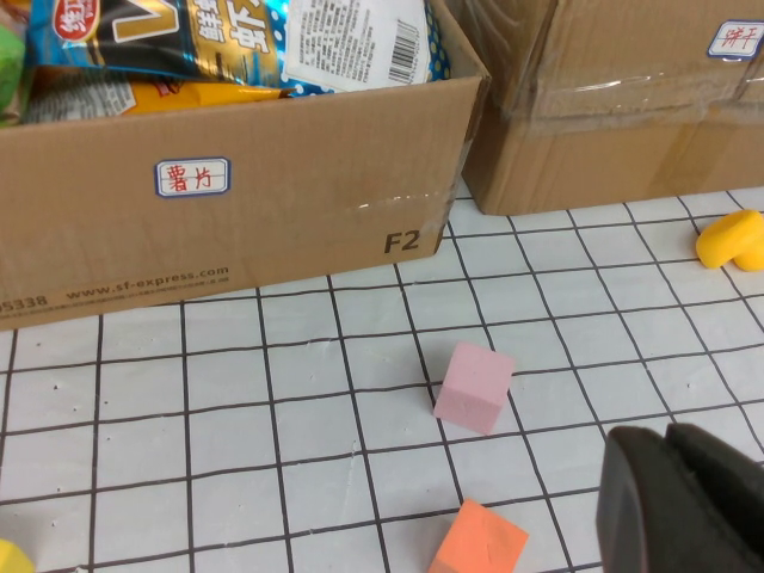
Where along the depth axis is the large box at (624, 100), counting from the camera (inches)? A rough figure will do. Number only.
18

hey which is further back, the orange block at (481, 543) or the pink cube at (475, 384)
pink cube

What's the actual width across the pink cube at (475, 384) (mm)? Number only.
35

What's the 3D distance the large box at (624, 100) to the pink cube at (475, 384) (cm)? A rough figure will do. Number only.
21

